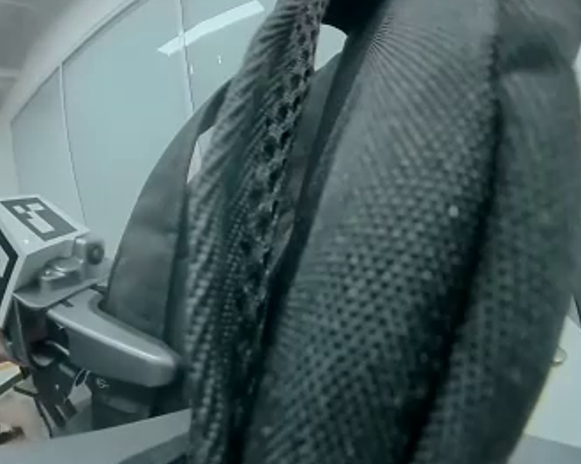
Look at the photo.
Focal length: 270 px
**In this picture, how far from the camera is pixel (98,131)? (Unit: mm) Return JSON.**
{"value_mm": 1330}

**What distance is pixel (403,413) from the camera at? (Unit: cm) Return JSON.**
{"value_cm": 4.7}

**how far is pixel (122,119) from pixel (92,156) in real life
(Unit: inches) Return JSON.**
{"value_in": 13.3}

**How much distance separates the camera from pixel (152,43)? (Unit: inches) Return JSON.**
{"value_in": 43.8}

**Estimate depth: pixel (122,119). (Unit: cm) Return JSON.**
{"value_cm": 125.4}

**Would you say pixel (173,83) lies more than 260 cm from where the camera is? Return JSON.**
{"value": false}

